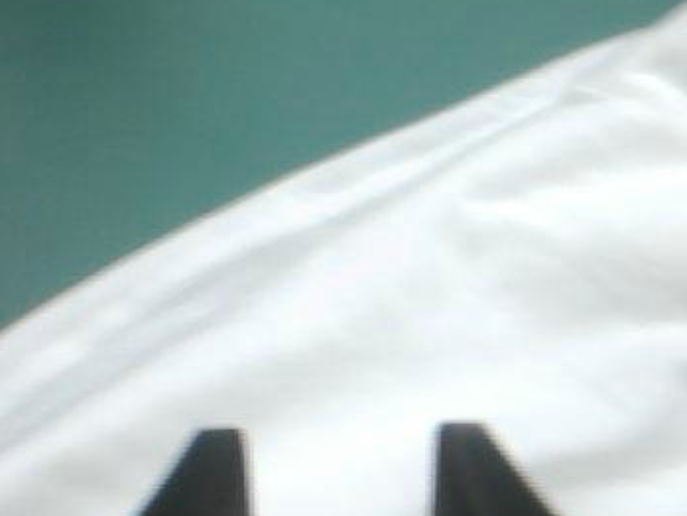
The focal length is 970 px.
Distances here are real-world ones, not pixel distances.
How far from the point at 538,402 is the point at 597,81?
115 mm

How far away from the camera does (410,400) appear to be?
276mm

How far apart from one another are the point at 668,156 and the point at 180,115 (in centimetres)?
15.9

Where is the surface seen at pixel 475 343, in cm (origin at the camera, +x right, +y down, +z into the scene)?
(3.9, 2.5, 28.6)

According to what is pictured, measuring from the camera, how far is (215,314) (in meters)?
0.275

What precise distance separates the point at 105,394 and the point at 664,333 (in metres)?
0.164

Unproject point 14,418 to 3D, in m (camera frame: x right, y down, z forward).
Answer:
(-0.086, 0.042, 0.256)

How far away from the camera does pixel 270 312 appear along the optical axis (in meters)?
0.279

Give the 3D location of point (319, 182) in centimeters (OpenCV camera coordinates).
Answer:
(-0.7, -2.3, 29.7)

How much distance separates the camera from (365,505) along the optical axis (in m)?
0.263

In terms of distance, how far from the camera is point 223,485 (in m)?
0.100

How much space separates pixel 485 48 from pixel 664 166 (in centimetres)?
7.0

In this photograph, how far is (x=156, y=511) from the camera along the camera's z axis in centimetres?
9.5

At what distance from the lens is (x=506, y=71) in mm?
325

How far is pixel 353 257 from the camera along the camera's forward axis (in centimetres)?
29.0

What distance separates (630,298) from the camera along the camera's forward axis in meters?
0.301

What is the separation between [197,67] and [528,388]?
5.56 inches

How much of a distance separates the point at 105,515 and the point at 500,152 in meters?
0.161
